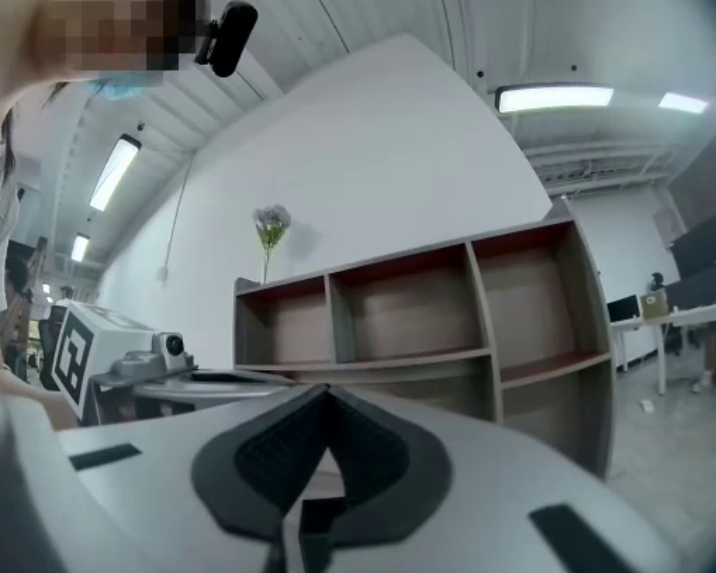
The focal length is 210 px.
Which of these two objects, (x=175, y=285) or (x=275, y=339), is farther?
(x=175, y=285)

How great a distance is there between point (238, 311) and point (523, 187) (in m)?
0.918

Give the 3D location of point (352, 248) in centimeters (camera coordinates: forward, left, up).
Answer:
(65.3, 1.7, 11.8)

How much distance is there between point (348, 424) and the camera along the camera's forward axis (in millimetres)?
92

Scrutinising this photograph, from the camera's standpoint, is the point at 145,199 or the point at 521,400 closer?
the point at 521,400

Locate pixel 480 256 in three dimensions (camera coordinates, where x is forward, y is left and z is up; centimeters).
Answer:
(47.8, -29.5, 7.0)

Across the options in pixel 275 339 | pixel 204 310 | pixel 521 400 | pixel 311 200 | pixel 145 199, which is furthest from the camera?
pixel 145 199

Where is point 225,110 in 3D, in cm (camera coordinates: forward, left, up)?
(119.9, 101.3, 141.3)

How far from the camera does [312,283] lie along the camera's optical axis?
21.29 inches

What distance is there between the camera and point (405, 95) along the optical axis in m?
0.728

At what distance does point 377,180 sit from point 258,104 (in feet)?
4.526

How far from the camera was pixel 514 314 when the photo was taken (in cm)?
44.7

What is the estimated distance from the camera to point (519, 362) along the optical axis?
42.1 cm

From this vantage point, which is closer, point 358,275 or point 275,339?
point 358,275

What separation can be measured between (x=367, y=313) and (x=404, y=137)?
64.2 cm

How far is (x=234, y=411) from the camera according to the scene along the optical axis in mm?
69

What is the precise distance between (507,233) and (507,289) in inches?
6.14

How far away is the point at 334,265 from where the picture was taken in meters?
0.663

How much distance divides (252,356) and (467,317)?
0.604m

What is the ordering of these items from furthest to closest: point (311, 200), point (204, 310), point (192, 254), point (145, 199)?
1. point (145, 199)
2. point (192, 254)
3. point (204, 310)
4. point (311, 200)

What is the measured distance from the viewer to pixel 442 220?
1.892 ft

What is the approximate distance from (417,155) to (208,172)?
1.384 meters

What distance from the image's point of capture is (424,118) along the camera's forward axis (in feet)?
2.200
